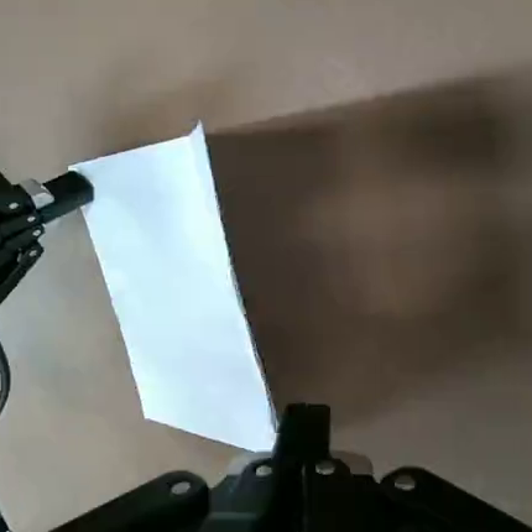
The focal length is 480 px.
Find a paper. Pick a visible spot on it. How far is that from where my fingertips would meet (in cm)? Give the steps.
Where the fingertips would meet: pixel (310, 424), depth ≈ 15.6 cm
Paper: pixel (152, 217), depth ≈ 29.8 cm
Forward = object depth - fingertip depth = 29.8 - 15.6 = 14.2 cm
Right of the fingertips ≈ -10.6 cm
Down from the fingertips ≈ -8.0 cm
Total distance = sqrt(forward^2 + right^2 + down^2) = sqrt(14.2^2 + (-10.6)^2 + (-8.0)^2) = 19.4 cm
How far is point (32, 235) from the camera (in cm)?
30.3
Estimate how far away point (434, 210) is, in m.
0.184
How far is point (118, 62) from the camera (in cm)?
27.0
